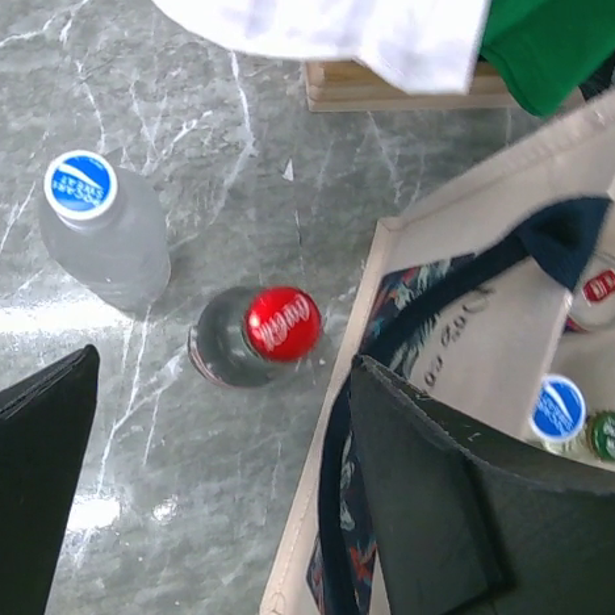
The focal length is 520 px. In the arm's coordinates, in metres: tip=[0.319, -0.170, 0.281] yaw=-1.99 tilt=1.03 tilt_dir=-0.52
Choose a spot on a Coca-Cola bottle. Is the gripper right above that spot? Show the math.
Coca-Cola bottle: at (252, 333)
Where the gripper would land: (187, 372)
Gap right in the image ≈ 0.013 m
Gap up in the image ≈ 0.011 m
Image right, in the arm's axes = (cos(yaw), sin(yaw)) = (cos(-1.99), sin(-1.99)) = (-0.407, -0.913)
Image up, in the arm's axes = (-sin(yaw), cos(yaw)) = (0.913, -0.407)
Move = gap right × image right + gap up × image up = 0.013 × (-0.407, -0.913) + 0.011 × (0.913, -0.407) = (0.005, -0.016) m
Goal = tip + move = (0.319, -0.170) + (0.005, -0.016) = (0.324, -0.186) m
Length of the move = √(0.005² + (-0.016)²) = 0.017 m
Lined up (within 0.02 m)? 0.017 < 0.02, so yes
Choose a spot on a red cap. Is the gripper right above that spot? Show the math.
Red cap: at (281, 318)
Where the gripper would land: (187, 372)
Gap right in the image ≈ 0.022 m
Gap up in the image ≈ 0.016 m
Image right, in the arm's axes = (cos(yaw), sin(yaw)) = (cos(-1.99), sin(-1.99)) = (-0.407, -0.913)
Image up, in the arm's axes = (-sin(yaw), cos(yaw)) = (0.913, -0.407)
Move = gap right × image right + gap up × image up = 0.022 × (-0.407, -0.913) + 0.016 × (0.913, -0.407) = (0.006, -0.027) m
Goal = tip + move = (0.319, -0.170) + (0.006, -0.027) = (0.325, -0.197) m
Length of the move = √(0.006² + (-0.027)²) = 0.028 m
Lined up (within 0.02 m)? 0.028 ≥ 0.02, so no
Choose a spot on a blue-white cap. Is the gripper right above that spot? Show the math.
Blue-white cap: at (559, 411)
Where the gripper would land: (187, 372)
Gap right in the image ≈ 0.154 m
Gap up in the image ≈ -0.018 m
Image right, in the arm's axes = (cos(yaw), sin(yaw)) = (cos(-1.99), sin(-1.99)) = (-0.407, -0.913)
Image up, in the arm's axes = (-sin(yaw), cos(yaw)) = (0.913, -0.407)
Move = gap right × image right + gap up × image up = 0.154 × (-0.407, -0.913) + (-0.018) × (0.913, -0.407) = (-0.079, -0.133) m
Goal = tip + move = (0.319, -0.170) + (-0.079, -0.133) = (0.240, -0.303) m
Length of the move = √((-0.079)² + (-0.133)²) = 0.155 m
Lined up (within 0.02 m)? 0.155 ≥ 0.02, so no
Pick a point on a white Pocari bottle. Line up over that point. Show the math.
White Pocari bottle: at (101, 214)
Where the gripper would land: (187, 372)
Gap right in the image ≈ -0.045 m
Gap up in the image ≈ 0.062 m
Image right, in the arm's axes = (cos(yaw), sin(yaw)) = (cos(-1.99), sin(-1.99)) = (-0.407, -0.913)
Image up, in the arm's axes = (-sin(yaw), cos(yaw)) = (0.913, -0.407)
Move = gap right × image right + gap up × image up = -0.045 × (-0.407, -0.913) + 0.062 × (0.913, -0.407) = (0.075, 0.016) m
Goal = tip + move = (0.319, -0.170) + (0.075, 0.016) = (0.394, -0.154) m
Length of the move = √(0.075² + 0.016²) = 0.077 m
Lined up to begin with (within 0.02 m)? 0.077 ≥ 0.02, so no
